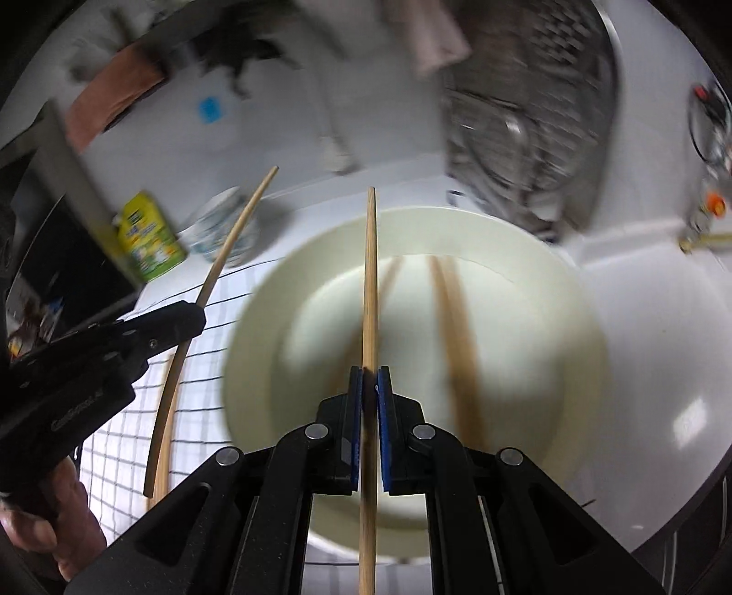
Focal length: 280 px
Question: From this vantage point, how far off is the bowl at x=581, y=321?
Answer: 17 centimetres

Question: When you look at this picture and think about how far things are from the camera, which would you say is nearer, the surface at x=390, y=457 or the surface at x=524, y=422?
Answer: The surface at x=390, y=457

Question: What's the depth of the surface at x=600, y=359 in this frame?
Answer: 14 centimetres

